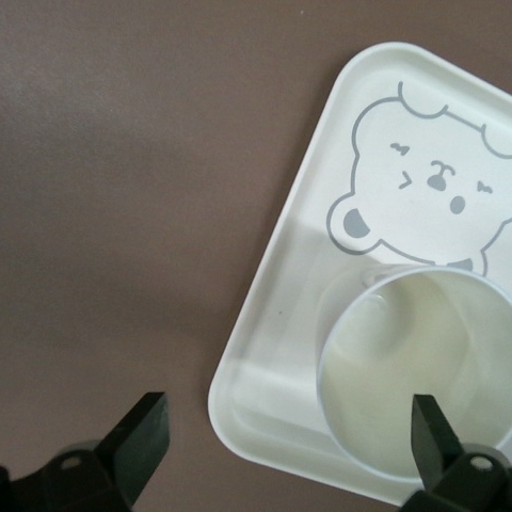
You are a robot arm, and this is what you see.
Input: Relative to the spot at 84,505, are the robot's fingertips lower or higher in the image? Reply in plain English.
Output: In the image, the robot's fingertips appear higher than the spot at 84,505.
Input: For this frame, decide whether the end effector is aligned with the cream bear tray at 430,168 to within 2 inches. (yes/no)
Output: no
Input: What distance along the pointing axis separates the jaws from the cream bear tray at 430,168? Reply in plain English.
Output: Looking down the gripper's axis, the fingertips are behind the cream bear tray at 430,168 by 6.0 centimetres.
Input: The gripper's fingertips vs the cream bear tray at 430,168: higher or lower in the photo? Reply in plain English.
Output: The gripper's fingertips are lower in the photo.
